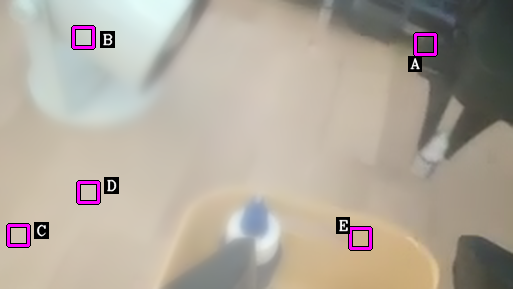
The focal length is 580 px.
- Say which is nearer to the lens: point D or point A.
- Point A.
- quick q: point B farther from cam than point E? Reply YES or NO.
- YES.
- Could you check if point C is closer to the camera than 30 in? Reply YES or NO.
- YES.
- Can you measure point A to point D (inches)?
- Roughly 9.9 in.
